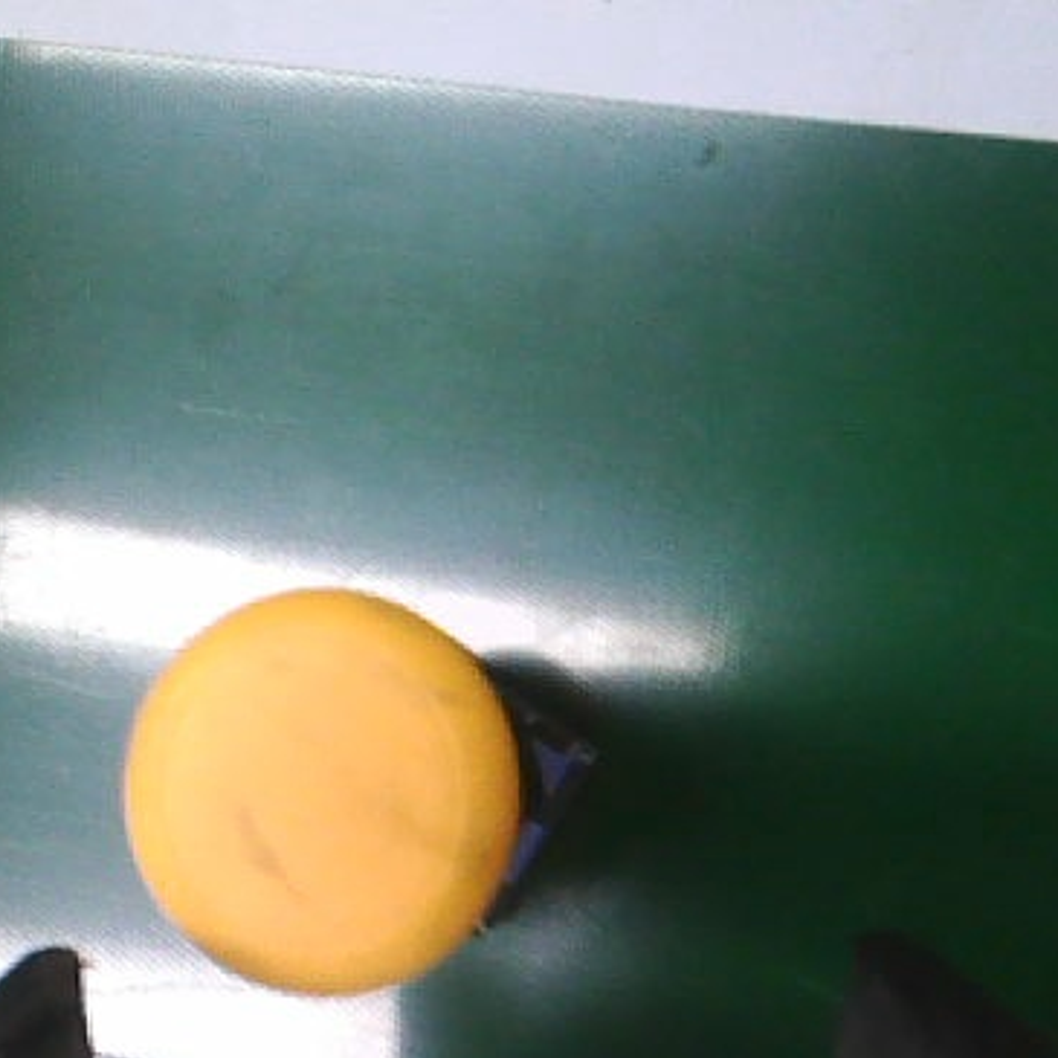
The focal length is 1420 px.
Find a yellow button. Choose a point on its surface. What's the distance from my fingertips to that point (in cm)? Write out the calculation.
Where the fingertips would meet: at (500, 1053), depth ≈ 11.7 cm
Yellow button: at (320, 766), depth ≈ 12.7 cm
Forward = object depth - fingertip depth = 12.7 - 11.7 = 1.0 cm
Right of the fingertips ≈ -1.6 cm
Down from the fingertips ≈ -2.3 cm
Distance = √(forward² + right² + down²) = √(1.0² + (-1.6)² + (-2.3)²) = 3.0 cm
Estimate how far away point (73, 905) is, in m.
0.21
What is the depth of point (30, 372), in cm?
22.0
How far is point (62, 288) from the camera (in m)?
0.22
